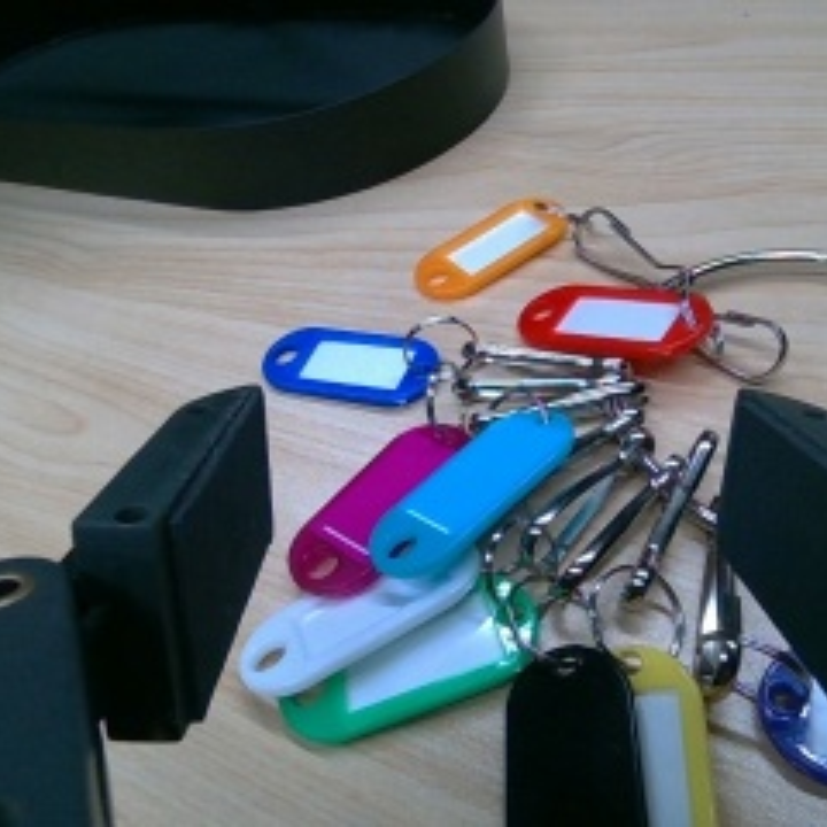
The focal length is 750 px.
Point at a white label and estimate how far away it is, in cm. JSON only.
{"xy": [497, 242], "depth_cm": 20.8}
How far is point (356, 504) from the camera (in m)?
0.154
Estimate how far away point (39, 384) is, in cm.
20.7
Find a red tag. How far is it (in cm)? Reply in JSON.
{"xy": [646, 325], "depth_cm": 16.7}
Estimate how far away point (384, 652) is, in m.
0.132
